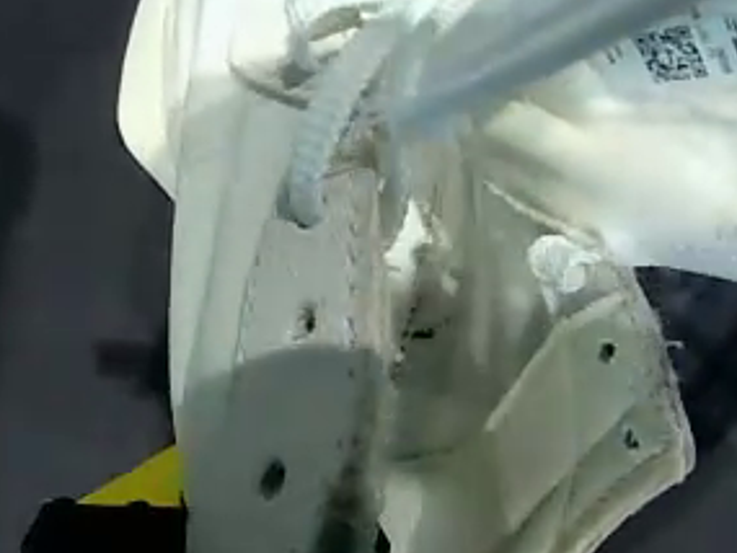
1. What distance separates the spot at pixel 37,394 from the camera? (in cm) Use a full sentence.
The estimated depth of the spot at pixel 37,394 from the camera is 23.1 cm.
2. Distance, the spot at pixel 21,270 to the spot at pixel 11,293? (in cm) Use a full sentence.
The direct distance between the spot at pixel 21,270 and the spot at pixel 11,293 works out to 1.4 cm.
3. What's the depth to the spot at pixel 11,293? (in cm) Use a full sentence.
In this image, the depth of the spot at pixel 11,293 is roughly 22.9 cm.
4. How far from the camera would you say the spot at pixel 73,409 is? (in cm) Use a full sentence.
Along the camera's viewing axis, the spot at pixel 73,409 is 23.4 cm out.
5. please estimate depth for the spot at pixel 37,381
(in cm) Use a full sentence.
The camera is separated from the spot at pixel 37,381 by 23.1 cm.
